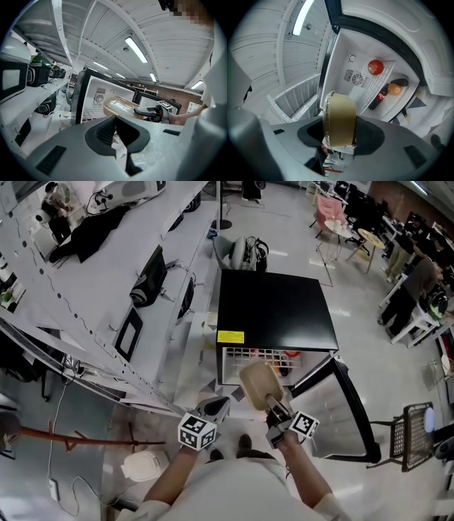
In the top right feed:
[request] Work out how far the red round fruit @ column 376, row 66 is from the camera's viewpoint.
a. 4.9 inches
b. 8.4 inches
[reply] b
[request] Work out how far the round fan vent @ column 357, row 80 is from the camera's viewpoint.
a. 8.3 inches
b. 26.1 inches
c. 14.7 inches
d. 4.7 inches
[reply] c
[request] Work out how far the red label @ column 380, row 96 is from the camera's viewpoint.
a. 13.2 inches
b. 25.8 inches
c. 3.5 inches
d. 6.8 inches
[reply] a
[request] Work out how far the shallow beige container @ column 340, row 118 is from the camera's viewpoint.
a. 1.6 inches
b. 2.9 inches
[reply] b
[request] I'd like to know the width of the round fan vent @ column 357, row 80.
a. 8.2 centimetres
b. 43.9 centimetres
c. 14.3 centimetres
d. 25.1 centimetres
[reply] a
